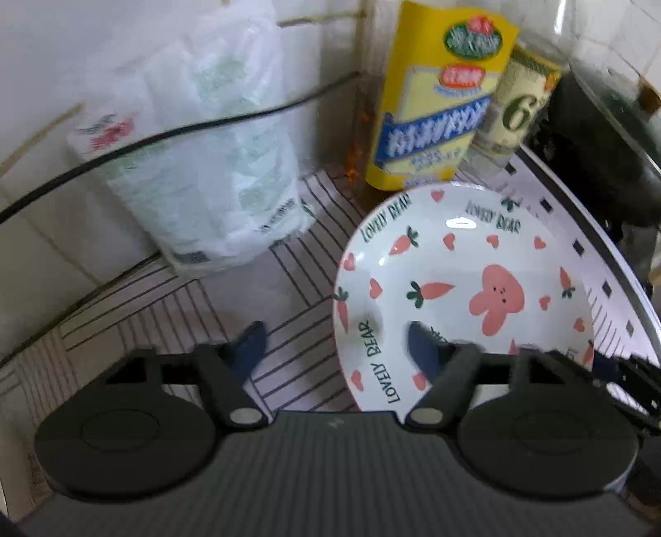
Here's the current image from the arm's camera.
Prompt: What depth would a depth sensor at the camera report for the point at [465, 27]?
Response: 0.100 meters.

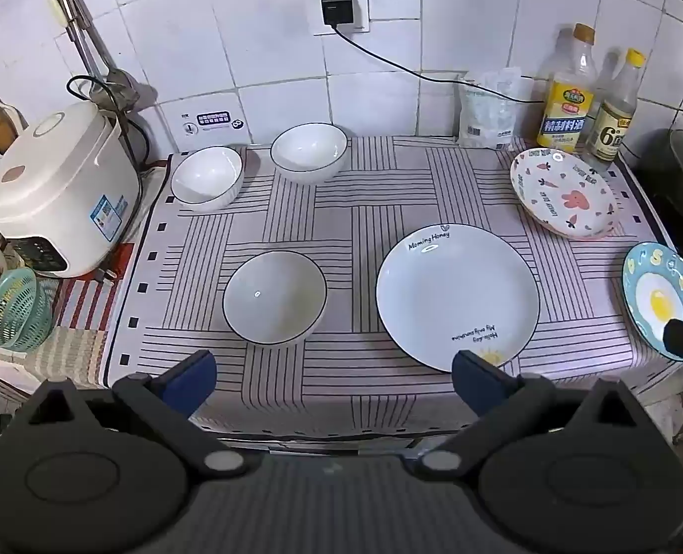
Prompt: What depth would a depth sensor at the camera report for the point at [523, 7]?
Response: 0.385 meters.

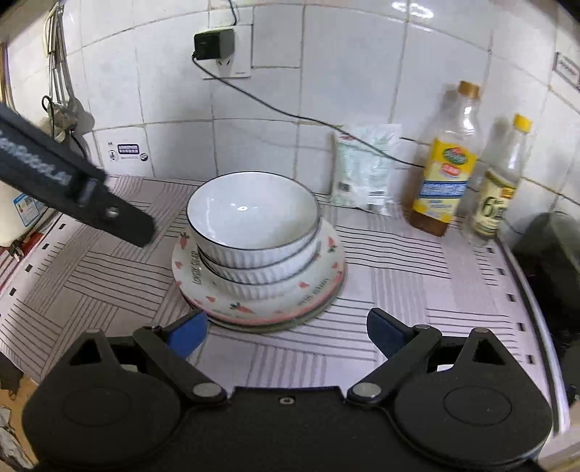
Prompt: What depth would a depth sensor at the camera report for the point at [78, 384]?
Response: 0.047 meters.

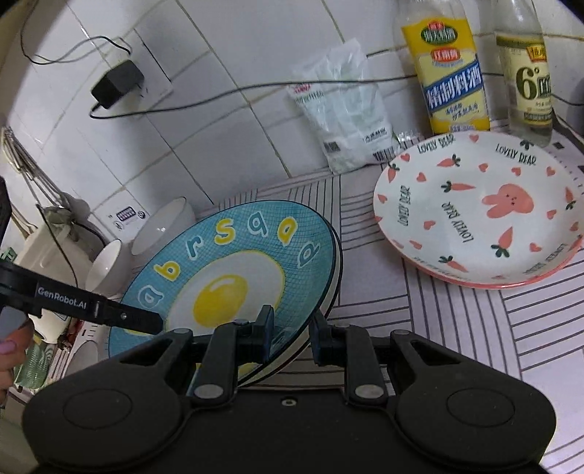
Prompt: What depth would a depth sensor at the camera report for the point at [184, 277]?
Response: 0.233 meters.

